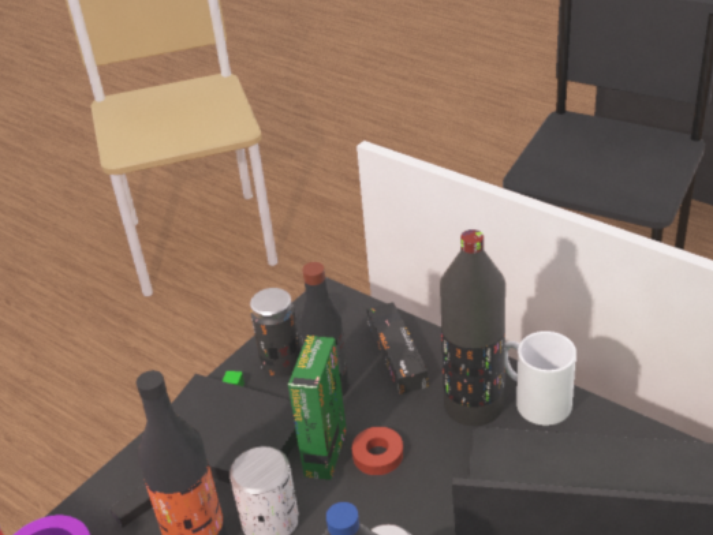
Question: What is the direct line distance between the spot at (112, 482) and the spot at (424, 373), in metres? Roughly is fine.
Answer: 0.5 m

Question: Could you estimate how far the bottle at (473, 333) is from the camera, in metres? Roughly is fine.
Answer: 1.3 m

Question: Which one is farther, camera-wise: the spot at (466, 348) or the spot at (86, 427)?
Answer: the spot at (86, 427)

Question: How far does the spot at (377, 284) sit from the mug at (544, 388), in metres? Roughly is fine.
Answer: 0.6 m

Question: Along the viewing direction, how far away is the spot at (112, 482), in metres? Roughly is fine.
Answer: 1.4 m

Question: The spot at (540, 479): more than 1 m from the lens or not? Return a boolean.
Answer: true

